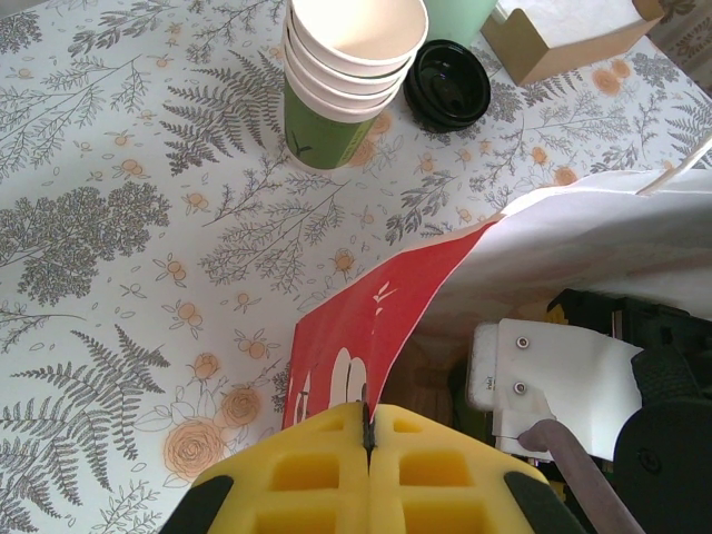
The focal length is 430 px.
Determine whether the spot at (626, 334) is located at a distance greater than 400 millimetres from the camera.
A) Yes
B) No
B)
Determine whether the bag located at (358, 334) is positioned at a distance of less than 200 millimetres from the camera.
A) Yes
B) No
A)
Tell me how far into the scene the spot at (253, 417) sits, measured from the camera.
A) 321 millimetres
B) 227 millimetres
A)
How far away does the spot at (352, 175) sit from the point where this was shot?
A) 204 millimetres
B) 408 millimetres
B)
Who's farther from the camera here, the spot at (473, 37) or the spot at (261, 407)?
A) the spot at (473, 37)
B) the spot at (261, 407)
A)
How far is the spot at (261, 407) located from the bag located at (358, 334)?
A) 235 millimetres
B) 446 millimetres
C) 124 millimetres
A)
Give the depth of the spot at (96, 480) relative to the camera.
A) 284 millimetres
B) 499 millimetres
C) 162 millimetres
A)
